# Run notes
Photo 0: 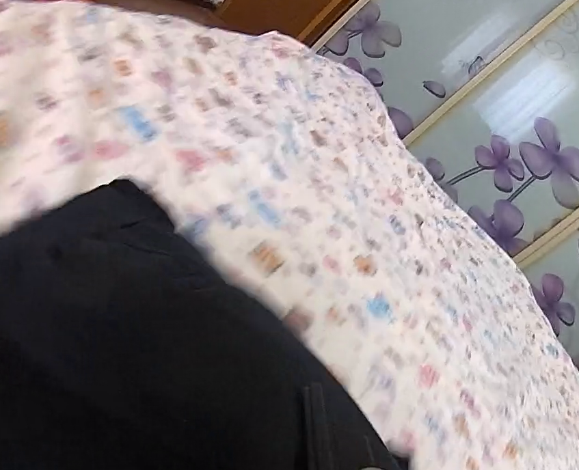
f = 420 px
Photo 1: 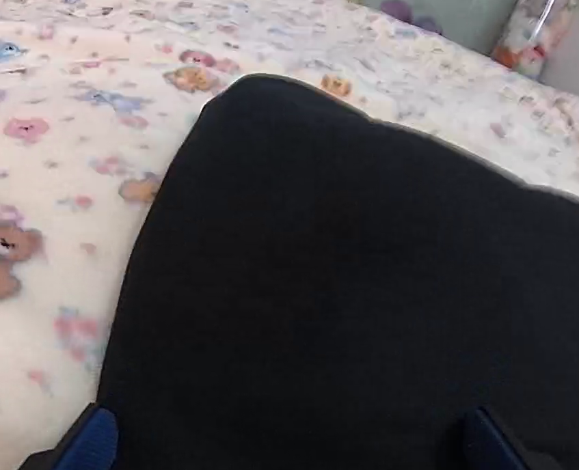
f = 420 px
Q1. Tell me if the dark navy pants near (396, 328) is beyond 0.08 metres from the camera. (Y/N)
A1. Y

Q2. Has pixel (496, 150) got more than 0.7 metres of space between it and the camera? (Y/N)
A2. N

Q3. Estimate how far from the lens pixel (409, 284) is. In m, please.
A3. 0.130 metres

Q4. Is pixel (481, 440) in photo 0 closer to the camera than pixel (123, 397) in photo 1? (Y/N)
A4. N

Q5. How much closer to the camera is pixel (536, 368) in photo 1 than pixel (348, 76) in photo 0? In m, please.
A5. 0.983 metres

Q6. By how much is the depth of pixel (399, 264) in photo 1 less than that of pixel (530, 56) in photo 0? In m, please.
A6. 1.596 metres

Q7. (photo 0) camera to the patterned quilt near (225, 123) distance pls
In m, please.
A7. 0.501 metres

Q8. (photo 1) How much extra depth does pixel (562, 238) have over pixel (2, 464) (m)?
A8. 0.101 metres

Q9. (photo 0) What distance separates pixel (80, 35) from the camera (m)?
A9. 0.372 metres

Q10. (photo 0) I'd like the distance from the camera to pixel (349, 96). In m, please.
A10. 0.941 metres

